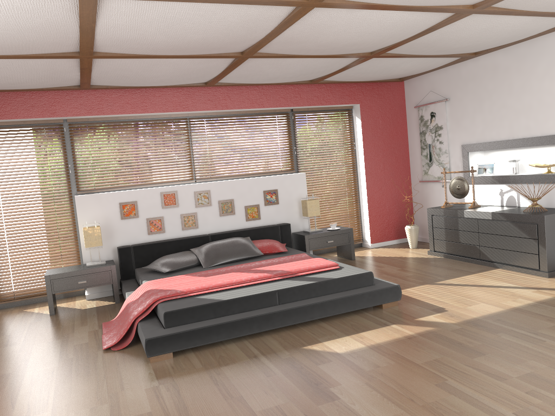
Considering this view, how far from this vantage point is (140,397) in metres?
2.90

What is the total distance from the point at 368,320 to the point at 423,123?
12.7 feet

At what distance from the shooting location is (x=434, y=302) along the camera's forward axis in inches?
166

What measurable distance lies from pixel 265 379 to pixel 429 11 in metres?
2.90

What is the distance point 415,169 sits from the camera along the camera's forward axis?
716 centimetres

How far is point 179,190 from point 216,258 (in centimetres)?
114

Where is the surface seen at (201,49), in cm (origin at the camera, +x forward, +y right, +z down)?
(399, -63, -132)

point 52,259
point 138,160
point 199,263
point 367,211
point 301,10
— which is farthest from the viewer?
point 367,211

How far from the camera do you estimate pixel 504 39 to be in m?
4.66

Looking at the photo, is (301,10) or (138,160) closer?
(301,10)

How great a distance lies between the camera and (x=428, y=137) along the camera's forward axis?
678 centimetres

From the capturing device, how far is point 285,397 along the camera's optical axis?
273cm

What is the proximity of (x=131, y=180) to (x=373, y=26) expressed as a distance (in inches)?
138

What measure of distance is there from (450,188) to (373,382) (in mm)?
3798

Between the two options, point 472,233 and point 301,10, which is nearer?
point 301,10

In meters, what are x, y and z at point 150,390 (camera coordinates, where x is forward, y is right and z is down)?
(2.98, -0.79, 1.13)

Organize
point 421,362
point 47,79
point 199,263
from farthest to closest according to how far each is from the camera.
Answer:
point 199,263
point 47,79
point 421,362

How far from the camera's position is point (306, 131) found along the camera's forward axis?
6.86m

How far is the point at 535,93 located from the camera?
516cm

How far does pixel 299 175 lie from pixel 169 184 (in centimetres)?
172

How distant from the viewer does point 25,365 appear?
11.9 feet

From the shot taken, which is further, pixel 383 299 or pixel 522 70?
pixel 522 70

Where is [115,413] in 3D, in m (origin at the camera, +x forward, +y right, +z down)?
(2.74, -0.92, 1.17)
